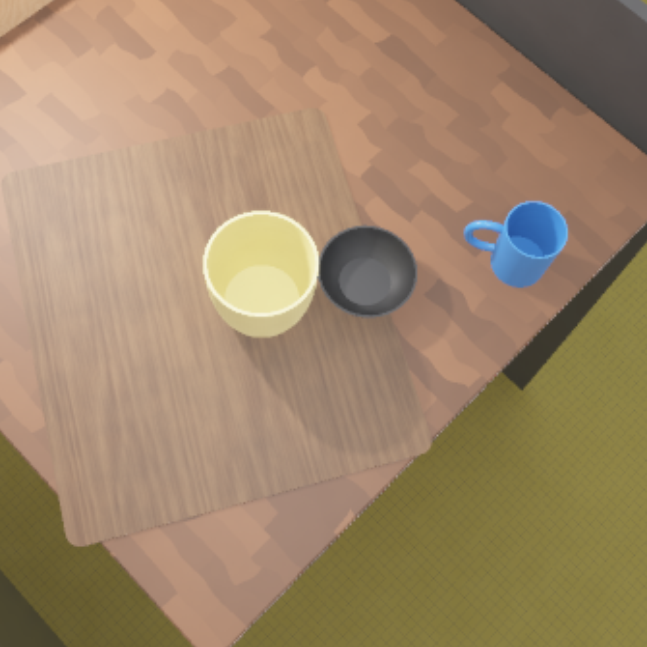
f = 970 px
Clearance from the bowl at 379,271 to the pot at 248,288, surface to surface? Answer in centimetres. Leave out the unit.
1.0
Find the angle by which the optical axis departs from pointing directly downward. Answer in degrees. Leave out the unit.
21
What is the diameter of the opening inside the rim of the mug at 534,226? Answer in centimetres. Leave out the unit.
6.8
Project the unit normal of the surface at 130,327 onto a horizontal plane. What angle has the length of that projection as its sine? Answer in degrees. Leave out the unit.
0
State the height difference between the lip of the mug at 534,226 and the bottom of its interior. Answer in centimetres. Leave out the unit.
8.4
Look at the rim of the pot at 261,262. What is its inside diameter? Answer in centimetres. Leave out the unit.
11.7
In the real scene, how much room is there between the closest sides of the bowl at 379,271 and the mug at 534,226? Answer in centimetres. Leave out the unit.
6.5
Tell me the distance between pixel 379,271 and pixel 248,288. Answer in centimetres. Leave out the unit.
15.9
